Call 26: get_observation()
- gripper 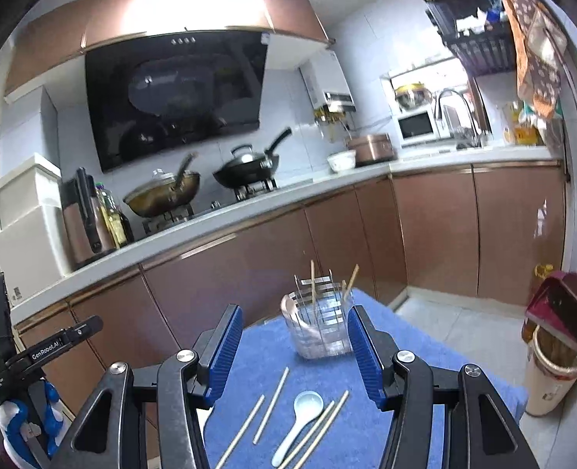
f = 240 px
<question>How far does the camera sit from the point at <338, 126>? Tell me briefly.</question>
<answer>The depth is 168.2 centimeters.</answer>
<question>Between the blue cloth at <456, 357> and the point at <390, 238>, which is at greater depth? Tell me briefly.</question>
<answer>Looks like the point at <390, 238>.</answer>
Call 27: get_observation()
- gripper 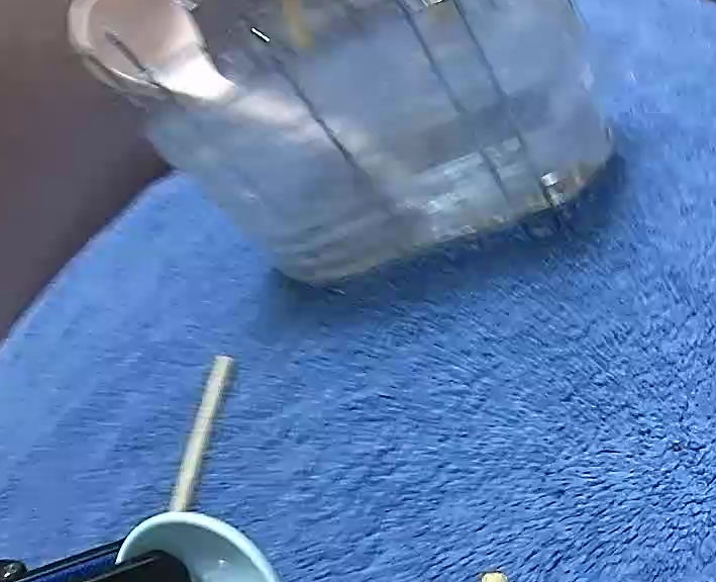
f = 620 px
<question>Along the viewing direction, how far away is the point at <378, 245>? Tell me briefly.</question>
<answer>It's 21.7 centimeters away.</answer>
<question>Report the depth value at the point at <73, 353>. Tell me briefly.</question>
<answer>Roughly 34.6 centimeters from the viewpoint.</answer>
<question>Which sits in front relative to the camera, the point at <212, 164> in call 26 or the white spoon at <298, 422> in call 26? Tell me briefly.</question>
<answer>It looks like the white spoon at <298, 422> in call 26 is nearer.</answer>
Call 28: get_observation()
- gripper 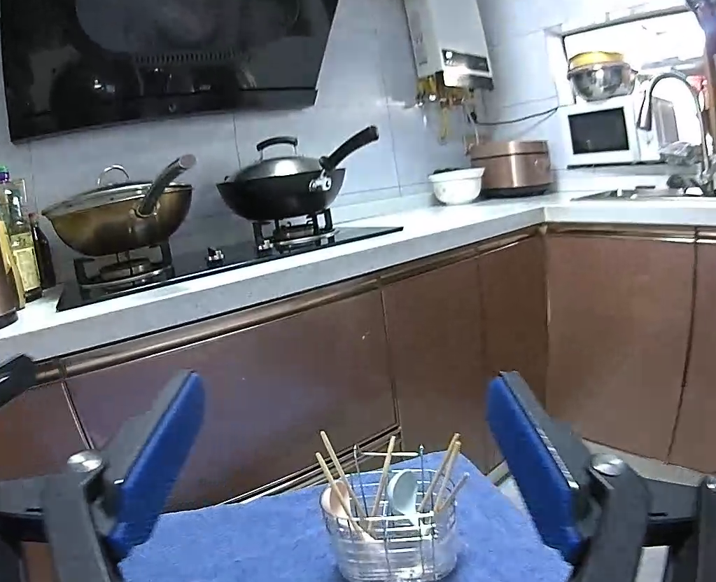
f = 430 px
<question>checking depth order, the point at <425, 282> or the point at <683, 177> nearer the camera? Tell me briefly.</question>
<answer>The point at <425, 282> is closer.</answer>
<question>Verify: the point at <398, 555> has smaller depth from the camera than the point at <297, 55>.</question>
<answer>yes</answer>
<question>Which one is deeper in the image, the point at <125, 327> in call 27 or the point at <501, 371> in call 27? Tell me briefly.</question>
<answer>Probably the point at <125, 327> in call 27.</answer>
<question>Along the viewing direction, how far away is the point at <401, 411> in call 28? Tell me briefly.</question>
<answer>The point at <401, 411> in call 28 sits about 87.4 centimeters away.</answer>
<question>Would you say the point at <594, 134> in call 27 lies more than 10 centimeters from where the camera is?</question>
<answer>yes</answer>
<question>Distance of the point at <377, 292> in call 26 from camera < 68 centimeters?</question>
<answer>no</answer>
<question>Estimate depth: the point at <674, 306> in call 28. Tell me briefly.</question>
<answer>84.8 centimeters from the camera.</answer>
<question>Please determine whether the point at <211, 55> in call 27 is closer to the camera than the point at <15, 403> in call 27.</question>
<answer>yes</answer>
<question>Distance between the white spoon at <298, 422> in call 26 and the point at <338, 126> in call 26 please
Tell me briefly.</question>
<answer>approx 182.5 centimeters</answer>
